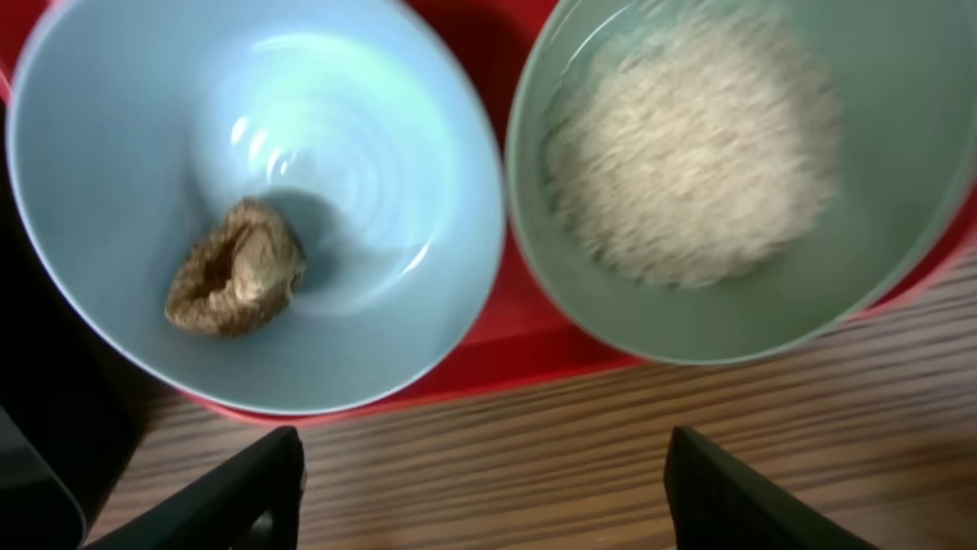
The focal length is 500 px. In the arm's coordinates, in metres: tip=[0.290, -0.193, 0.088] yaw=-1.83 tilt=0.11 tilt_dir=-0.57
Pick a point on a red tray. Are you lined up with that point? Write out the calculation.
Red tray: at (524, 349)
Going straight down, the gripper lands at: (481, 339)
Gap right in the picture ≈ 0.018 m
Gap up in the picture ≈ -0.027 m
Picture right, in the arm's axes = (cos(yaw), sin(yaw)) = (cos(-1.83), sin(-1.83)) = (-0.256, -0.967)
Picture up, in the arm's axes = (-sin(yaw), cos(yaw)) = (0.967, -0.256)
Move = gap right × picture right + gap up × picture up = 0.018 × (-0.256, -0.967) + (-0.027) × (0.967, -0.256) = (-0.031, -0.010) m
Goal = tip + move = (0.290, -0.193) + (-0.031, -0.010) = (0.259, -0.203) m
Length of the move = √((-0.031)² + (-0.010)²) = 0.033 m
Lined up (within 0.02 m)? 0.033 ≥ 0.02, so no
